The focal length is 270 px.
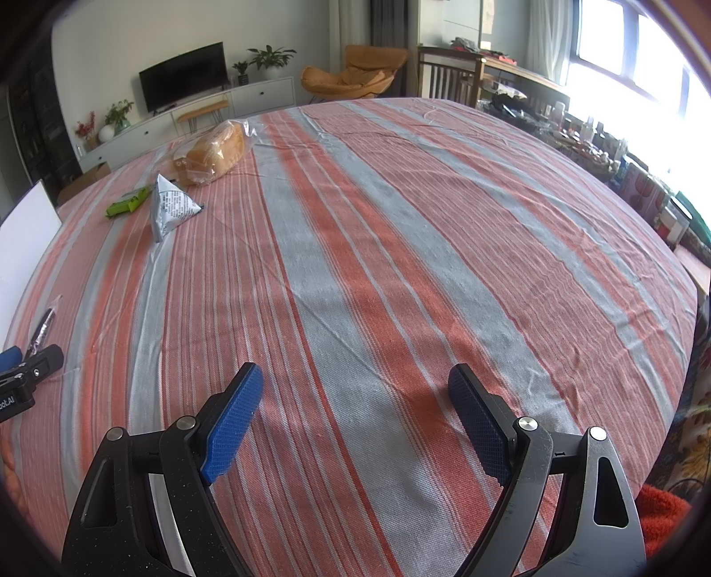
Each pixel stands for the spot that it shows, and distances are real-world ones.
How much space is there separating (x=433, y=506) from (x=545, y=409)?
0.072 meters

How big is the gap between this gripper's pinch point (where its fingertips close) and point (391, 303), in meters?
0.041

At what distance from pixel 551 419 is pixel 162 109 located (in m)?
3.100

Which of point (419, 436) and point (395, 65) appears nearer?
point (419, 436)

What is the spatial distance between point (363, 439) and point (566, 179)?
41.0cm

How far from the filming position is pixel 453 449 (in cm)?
9.7

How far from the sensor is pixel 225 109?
191.4 cm

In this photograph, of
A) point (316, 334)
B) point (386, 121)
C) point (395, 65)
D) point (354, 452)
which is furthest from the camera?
point (395, 65)

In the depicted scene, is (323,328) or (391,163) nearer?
(323,328)

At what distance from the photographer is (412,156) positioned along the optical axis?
0.892ft

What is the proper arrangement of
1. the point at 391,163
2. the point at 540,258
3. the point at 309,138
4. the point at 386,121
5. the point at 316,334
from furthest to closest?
1. the point at 386,121
2. the point at 309,138
3. the point at 391,163
4. the point at 540,258
5. the point at 316,334

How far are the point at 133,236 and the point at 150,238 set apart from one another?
0.100 ft

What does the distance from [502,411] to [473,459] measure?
0.121 ft

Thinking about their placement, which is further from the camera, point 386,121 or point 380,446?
point 386,121

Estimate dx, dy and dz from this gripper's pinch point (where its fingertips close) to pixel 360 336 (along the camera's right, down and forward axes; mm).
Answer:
(3, -16, 5)

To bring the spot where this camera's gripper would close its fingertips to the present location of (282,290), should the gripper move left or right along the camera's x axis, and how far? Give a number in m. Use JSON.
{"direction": "left", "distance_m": 0.040}

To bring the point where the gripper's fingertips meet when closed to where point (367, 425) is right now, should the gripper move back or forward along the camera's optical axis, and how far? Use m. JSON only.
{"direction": "back", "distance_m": 0.023}

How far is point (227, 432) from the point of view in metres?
0.074

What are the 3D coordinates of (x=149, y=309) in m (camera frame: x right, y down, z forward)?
(-0.134, 0.010, 0.146)

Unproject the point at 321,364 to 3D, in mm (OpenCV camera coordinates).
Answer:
(-14, 33, 125)

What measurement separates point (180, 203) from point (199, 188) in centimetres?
6.9

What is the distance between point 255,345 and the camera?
0.131 metres

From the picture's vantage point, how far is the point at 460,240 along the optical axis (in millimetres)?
179

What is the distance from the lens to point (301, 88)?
2.060 m

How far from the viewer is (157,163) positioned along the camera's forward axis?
1.084ft

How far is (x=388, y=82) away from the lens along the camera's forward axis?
145.6cm

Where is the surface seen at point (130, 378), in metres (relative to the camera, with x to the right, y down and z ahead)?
(-0.127, 0.049, 0.115)
